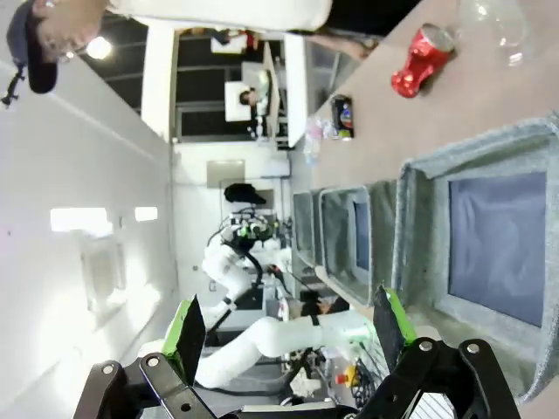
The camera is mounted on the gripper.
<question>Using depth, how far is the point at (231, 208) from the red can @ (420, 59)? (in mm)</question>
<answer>5997</answer>
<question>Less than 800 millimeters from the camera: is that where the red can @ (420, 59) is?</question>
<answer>Yes</answer>
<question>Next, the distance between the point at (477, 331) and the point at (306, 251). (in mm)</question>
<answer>822</answer>
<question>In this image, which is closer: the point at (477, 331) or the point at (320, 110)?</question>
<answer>point at (477, 331)</answer>
